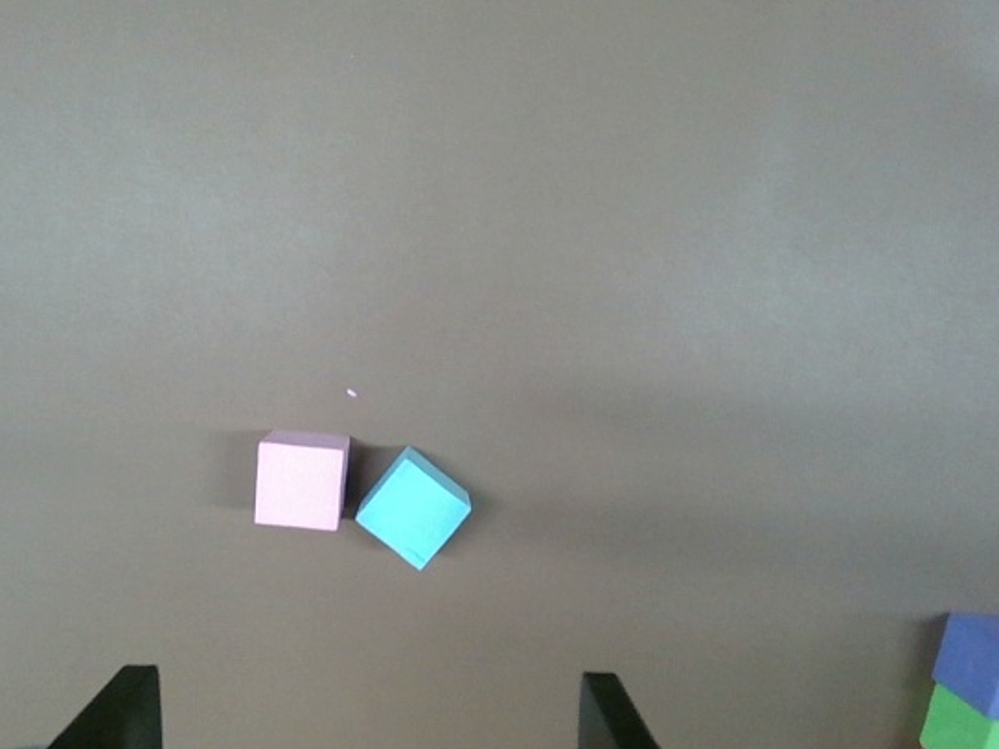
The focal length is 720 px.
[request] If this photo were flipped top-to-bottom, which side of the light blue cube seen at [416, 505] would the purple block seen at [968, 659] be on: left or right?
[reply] right
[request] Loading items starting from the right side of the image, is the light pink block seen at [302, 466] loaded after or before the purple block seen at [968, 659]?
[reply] after
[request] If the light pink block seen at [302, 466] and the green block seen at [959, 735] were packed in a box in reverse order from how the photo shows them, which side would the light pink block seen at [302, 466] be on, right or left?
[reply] right
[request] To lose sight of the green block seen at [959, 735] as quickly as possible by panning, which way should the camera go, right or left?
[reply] left
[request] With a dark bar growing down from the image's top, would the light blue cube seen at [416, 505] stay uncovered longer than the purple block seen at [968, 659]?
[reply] no
